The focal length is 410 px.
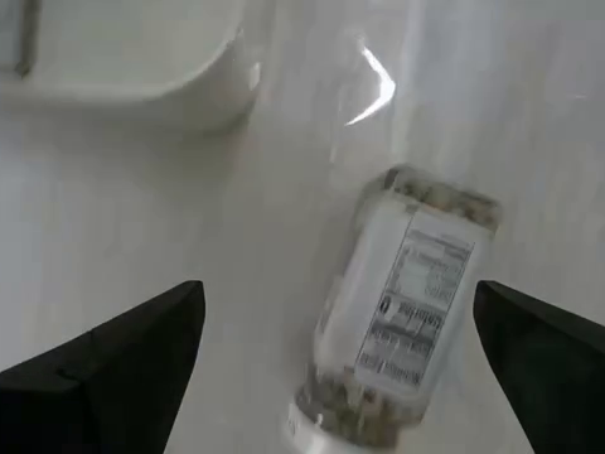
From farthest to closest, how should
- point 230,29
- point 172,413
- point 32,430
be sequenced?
point 230,29 > point 172,413 > point 32,430

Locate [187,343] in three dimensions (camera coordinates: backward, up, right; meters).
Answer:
(-0.093, -0.027, -0.026)

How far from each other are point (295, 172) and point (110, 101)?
82mm

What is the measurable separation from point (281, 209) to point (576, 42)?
140 millimetres

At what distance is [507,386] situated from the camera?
0.296ft

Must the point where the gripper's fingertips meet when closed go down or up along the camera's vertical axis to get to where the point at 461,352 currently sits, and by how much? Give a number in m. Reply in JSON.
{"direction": "down", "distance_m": 0.033}

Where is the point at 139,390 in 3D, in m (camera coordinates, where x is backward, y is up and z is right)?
(-0.072, -0.029, -0.029)

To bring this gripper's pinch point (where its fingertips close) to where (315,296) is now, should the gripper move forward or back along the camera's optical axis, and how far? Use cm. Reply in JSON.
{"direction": "forward", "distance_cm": 6.4}

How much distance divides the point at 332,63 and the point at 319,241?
7.4 centimetres

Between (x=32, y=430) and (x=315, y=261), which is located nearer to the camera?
(x=32, y=430)

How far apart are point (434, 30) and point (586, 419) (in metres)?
0.15

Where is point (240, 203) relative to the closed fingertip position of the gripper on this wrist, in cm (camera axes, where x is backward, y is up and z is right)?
(-6.3, 3.0, -3.7)

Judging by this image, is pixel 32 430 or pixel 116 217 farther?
pixel 116 217

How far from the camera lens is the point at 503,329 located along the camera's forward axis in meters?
0.09

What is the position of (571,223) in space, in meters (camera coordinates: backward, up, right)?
(-0.169, 0.001, 0.113)

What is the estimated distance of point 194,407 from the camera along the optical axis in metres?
0.18

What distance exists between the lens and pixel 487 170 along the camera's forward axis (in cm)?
16.9

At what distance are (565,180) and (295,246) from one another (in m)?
0.12

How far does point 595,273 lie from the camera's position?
0.555 ft

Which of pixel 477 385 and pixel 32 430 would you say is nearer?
pixel 32 430

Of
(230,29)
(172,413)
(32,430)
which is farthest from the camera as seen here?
(230,29)

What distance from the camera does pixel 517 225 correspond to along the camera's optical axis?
16.9cm

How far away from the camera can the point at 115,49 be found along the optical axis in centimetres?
16.7

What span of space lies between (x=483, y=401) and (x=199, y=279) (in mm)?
132

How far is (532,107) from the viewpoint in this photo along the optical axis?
6.59 inches

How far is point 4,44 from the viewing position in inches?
6.42

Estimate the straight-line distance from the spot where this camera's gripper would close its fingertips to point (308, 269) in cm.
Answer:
6.4
